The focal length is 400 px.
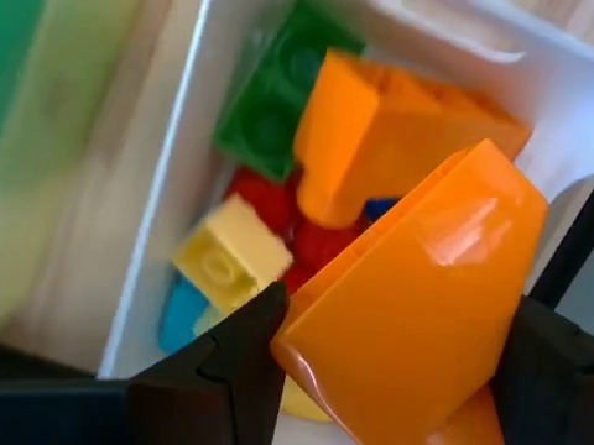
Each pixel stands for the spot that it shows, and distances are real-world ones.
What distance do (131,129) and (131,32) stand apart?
1.66 inches

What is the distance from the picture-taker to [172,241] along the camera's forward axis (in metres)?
0.153

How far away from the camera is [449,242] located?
7.4 centimetres

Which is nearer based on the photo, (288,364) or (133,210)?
(288,364)

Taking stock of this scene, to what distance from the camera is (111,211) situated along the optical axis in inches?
8.16

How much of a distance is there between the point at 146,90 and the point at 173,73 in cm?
1.5

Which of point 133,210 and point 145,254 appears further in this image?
point 133,210

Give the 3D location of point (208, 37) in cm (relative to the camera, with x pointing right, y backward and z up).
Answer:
(-2.6, -12.2, 5.5)

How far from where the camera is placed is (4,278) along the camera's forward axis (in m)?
0.184

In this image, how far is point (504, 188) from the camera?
2.93 inches

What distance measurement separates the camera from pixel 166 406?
4.5 centimetres

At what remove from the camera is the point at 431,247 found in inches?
2.92

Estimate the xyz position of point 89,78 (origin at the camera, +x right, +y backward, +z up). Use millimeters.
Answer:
(-90, -185, 63)

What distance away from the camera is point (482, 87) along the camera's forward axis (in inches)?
5.94

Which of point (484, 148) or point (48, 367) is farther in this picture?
point (48, 367)

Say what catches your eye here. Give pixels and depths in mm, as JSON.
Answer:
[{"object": "orange block", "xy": [417, 291], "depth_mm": 75}]

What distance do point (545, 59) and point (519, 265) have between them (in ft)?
0.271

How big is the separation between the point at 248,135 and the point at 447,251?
98 millimetres
